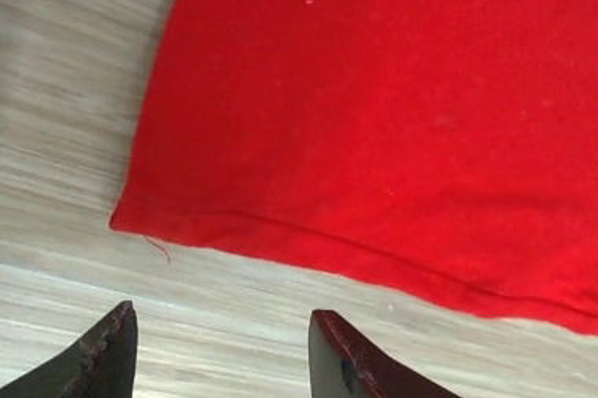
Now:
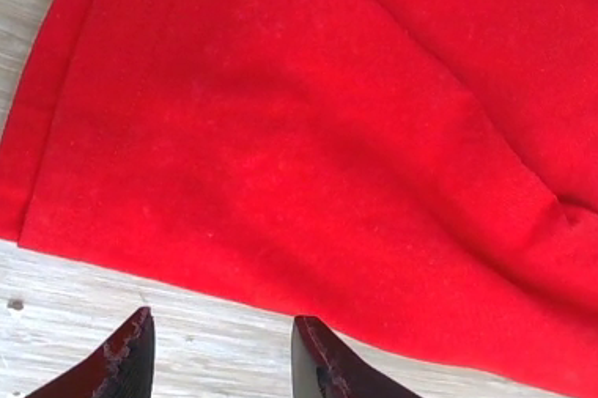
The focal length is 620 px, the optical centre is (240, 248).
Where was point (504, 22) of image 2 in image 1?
out of view
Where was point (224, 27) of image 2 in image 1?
out of view
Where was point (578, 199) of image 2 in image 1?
out of view
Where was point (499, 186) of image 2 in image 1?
out of view
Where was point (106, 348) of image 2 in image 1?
on the gripper
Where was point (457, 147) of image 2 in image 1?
out of view
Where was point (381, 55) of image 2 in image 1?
out of view
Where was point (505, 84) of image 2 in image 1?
out of view
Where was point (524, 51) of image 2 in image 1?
out of view
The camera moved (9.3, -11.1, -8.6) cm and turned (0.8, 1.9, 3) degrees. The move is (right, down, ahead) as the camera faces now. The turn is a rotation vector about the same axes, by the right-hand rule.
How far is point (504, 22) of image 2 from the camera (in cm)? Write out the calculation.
Match in image 1: out of view, so can't triangulate
Estimated depth ≈ 20.8 cm
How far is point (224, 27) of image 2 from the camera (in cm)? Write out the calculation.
Match in image 1: out of view, so can't triangulate
Estimated depth ≈ 18.5 cm
